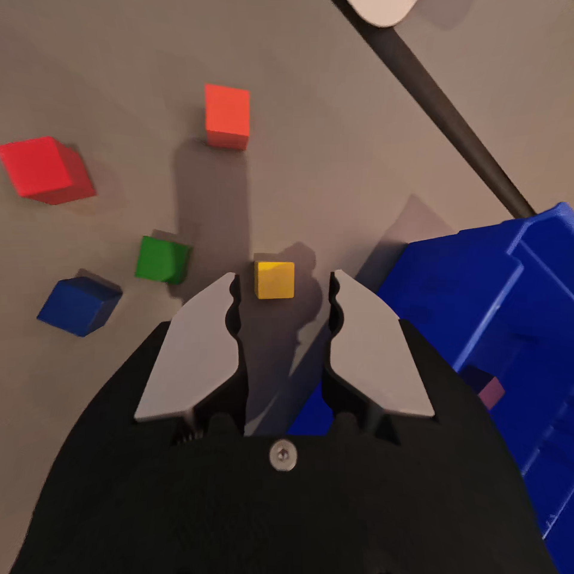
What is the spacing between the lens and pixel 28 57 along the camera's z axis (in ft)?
0.45

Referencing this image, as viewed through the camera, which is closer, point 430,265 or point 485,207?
point 430,265

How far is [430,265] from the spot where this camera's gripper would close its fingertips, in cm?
10.5

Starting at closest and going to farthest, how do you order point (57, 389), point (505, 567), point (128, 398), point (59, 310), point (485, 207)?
point (505, 567) < point (128, 398) < point (59, 310) < point (57, 389) < point (485, 207)

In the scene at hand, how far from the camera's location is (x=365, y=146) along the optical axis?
7.56 inches

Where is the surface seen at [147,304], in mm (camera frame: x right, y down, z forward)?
(-99, 12, 170)

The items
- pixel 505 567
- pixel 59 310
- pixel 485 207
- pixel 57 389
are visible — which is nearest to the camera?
pixel 505 567

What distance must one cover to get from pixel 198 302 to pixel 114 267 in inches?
3.92

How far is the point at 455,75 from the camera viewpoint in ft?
0.66

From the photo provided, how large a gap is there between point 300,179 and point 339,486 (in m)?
0.18

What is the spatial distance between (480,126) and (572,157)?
0.12 metres

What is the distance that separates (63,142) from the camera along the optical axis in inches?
5.75

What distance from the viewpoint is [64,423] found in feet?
0.55

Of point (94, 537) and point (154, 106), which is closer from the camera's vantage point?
point (94, 537)

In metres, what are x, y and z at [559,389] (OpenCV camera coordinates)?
(0.252, 0.095, 0.222)

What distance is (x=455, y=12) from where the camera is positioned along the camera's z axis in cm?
19.4

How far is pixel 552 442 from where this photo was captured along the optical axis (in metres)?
0.21

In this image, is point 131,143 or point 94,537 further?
point 131,143

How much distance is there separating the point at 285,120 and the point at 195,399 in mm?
188

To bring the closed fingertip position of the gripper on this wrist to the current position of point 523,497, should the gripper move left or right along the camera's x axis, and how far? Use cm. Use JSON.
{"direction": "right", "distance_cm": 4.8}

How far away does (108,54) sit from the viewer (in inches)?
5.72

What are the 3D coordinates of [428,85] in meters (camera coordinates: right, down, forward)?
(0.116, -0.165, 0.198)

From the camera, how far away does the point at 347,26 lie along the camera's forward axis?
176 millimetres

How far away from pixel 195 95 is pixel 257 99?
0.136ft

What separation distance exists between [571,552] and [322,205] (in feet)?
1.04

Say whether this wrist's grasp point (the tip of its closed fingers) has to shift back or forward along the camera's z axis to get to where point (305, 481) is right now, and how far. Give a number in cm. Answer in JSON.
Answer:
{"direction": "back", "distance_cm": 9.9}

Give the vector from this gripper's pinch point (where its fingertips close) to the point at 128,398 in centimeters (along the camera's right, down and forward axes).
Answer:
(-4.2, 3.7, -8.0)
